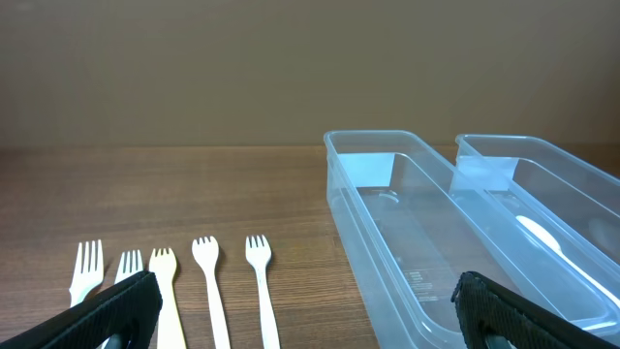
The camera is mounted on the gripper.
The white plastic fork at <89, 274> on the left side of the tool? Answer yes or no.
yes
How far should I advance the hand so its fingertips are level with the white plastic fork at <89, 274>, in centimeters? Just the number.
16.9
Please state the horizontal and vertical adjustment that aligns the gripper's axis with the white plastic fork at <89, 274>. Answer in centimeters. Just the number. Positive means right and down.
[-22.5, 15.9]
